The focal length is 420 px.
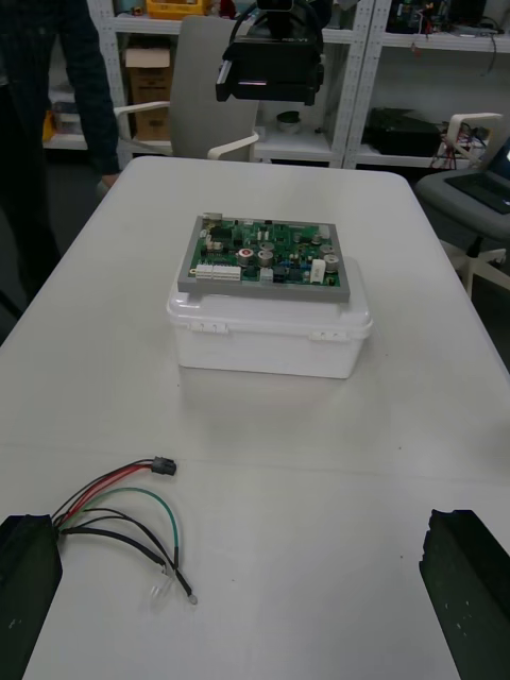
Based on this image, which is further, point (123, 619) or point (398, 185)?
point (398, 185)

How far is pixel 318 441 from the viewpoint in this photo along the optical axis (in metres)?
0.499

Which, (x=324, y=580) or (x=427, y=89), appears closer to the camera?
(x=324, y=580)

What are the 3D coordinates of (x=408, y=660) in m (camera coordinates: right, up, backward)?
(0.132, -0.271, -0.346)

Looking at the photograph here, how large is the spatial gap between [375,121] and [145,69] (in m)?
1.403

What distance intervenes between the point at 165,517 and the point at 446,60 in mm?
3007

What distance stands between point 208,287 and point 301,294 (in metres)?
0.105

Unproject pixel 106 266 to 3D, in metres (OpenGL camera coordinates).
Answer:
(-0.257, 0.129, -0.741)

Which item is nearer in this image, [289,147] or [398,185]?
[398,185]

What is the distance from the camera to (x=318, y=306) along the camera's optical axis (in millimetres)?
497

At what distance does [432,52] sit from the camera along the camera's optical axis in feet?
7.953

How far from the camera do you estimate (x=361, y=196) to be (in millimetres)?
1009

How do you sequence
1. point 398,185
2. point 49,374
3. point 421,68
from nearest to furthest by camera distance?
1. point 49,374
2. point 398,185
3. point 421,68

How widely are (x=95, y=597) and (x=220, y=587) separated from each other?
0.367 ft

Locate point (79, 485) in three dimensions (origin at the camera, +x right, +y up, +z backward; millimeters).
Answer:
(-185, -158, -445)

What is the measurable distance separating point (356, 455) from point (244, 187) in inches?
28.98

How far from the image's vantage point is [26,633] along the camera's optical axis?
0.089 meters

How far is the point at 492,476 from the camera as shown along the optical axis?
475 millimetres

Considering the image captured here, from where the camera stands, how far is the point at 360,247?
833 millimetres

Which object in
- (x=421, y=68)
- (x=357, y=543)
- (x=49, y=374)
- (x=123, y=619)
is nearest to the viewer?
(x=123, y=619)

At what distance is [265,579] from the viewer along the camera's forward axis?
0.386 m

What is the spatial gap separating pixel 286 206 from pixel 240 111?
2.148ft

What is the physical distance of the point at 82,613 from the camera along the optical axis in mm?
359
